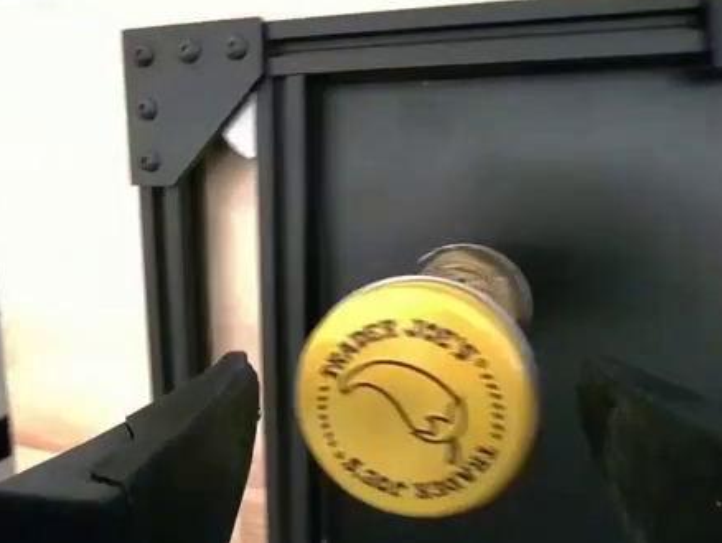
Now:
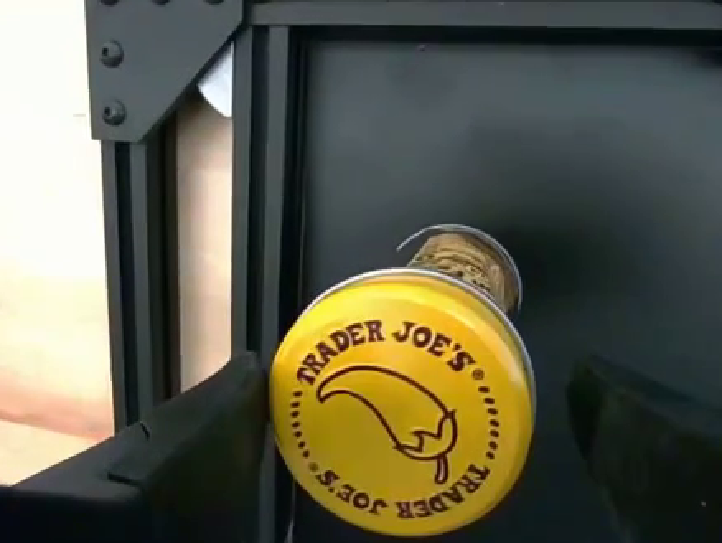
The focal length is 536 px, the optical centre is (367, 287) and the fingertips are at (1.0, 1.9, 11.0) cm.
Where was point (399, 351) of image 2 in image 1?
[411, 345]
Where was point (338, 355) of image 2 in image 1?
[359, 352]
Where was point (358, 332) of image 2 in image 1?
[374, 331]
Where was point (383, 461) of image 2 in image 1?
[401, 446]
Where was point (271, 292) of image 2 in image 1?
[297, 316]
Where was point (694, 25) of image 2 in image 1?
[671, 49]
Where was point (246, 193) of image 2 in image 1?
[270, 226]
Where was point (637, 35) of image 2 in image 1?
[621, 62]
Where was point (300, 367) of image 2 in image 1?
[325, 364]
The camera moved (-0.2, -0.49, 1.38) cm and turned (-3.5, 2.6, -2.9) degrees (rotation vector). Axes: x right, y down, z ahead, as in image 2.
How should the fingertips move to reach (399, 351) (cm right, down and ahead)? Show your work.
Same point in image 1: (411, 345)
Lens distortion: small
With the camera's turn undone = (411, 345) rotated by (3.5, -2.6, 2.9) degrees = (384, 313)
Shift in y = 313 - 351 = -38 px
Pixels from centre = 313 - 287 = 26 px
Depth = (focal length * move down - pixels from centre * move ahead) / shift = (536 * (-0.49) - 26 * 1.38) / (-38) = (-262.64 - 35.88) / (-38) = -298.52 / (-38) = 7.9 cm
Right of the camera = (x - centre x) * depth / focal length = (399 - 367) * 7.9 / 536 = 0.5 cm
Down from the camera = (y - centre y) * depth / focal length = (351 - 287) * 7.9 / 536 = 0.9 cm
From the fingertips = (right, down, depth) - fingertips = (0.5, 0.9, 7.9) - (1.0, 1.9, 11.0) = (-0.5, -1.0, -3.1) cm
Between the fingers? no
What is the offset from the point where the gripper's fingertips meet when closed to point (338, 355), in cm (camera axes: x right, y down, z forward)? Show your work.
Same point in image 1: (359, 352)
Lens distortion: small
With the camera's turn undone = (359, 352) rotated by (3.5, -2.6, 2.9) degrees = (332, 318)
Shift in y = 318 - 355 = -37 px
Pixels from centre = 318 - 287 = 31 px
Depth = (focal length * move down - pixels from centre * move ahead) / shift = (536 * (-0.49) - 31 * 1.38) / (-37) = (-262.64 - 42.78) / (-37) = -305.42 / (-37) = 8.3 cm
Right of the camera = (x - centre x) * depth / focal length = (338 - 367) * 8.3 / 536 = -0.4 cm
Down from the camera = (y - centre y) * depth / focal length = (355 - 287) * 8.3 / 536 = 1.1 cm
From the fingertips = (right, down, depth) - fingertips = (-0.4, 1.1, 8.3) - (1.0, 1.9, 11.0) = (-1.4, -0.8, -2.7) cm
Between the fingers? maybe
